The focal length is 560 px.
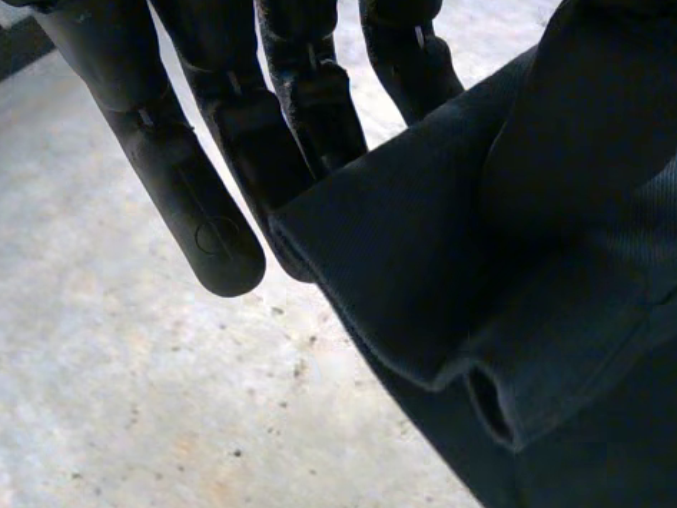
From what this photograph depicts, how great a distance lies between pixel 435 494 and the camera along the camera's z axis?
1.613 feet

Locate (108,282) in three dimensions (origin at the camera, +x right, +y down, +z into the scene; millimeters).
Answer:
(-309, 40, 777)

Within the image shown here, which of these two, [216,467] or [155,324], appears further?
[155,324]

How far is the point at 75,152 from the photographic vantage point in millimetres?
993

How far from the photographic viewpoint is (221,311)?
695 mm

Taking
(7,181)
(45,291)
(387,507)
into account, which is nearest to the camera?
(387,507)

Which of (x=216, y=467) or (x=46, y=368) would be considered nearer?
(x=216, y=467)

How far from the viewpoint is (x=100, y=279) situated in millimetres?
786

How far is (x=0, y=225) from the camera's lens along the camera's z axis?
0.93 m

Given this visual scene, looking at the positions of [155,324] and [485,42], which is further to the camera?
[485,42]

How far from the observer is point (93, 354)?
0.71 meters

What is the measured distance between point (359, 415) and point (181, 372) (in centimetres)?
22.5

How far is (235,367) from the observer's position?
637 mm

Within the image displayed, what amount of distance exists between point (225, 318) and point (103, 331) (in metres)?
0.17

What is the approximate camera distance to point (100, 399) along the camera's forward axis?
663 mm

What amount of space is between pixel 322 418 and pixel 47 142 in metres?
0.77

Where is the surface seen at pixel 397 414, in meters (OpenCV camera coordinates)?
(0.059, 0.160, 0.548)

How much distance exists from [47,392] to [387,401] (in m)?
0.42

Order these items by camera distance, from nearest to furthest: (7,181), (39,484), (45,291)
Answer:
(39,484)
(45,291)
(7,181)

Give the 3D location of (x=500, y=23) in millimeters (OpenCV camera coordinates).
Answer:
(256, -364, 890)

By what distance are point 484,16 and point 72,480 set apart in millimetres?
870

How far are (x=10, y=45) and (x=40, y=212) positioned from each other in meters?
0.54

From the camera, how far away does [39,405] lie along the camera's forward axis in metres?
0.68
